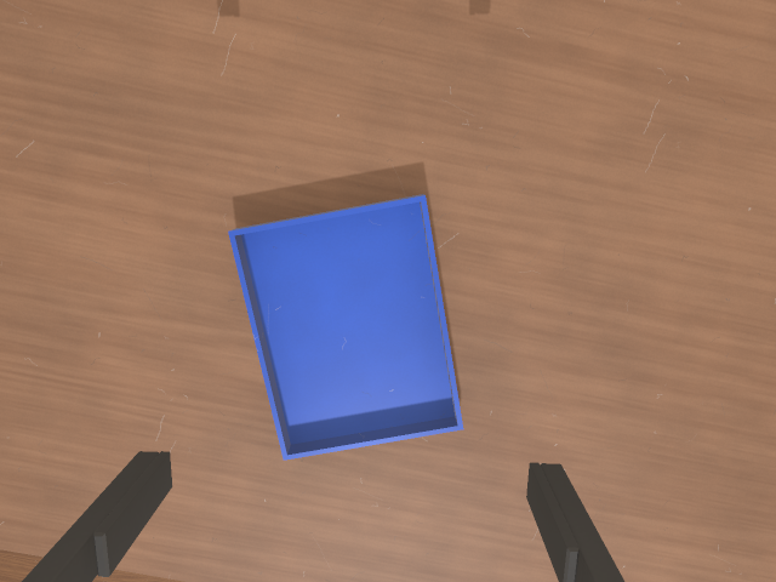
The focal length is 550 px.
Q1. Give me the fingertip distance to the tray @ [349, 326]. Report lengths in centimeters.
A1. 12.3 cm.

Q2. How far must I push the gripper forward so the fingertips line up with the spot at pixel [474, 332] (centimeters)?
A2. 12.7 cm.

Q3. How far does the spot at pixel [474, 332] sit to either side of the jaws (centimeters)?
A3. Right by 4.8 cm.

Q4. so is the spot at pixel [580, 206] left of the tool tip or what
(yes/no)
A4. No.

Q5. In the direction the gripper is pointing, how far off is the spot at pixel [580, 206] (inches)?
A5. 5.1 in.

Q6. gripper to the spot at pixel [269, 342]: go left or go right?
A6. Left.

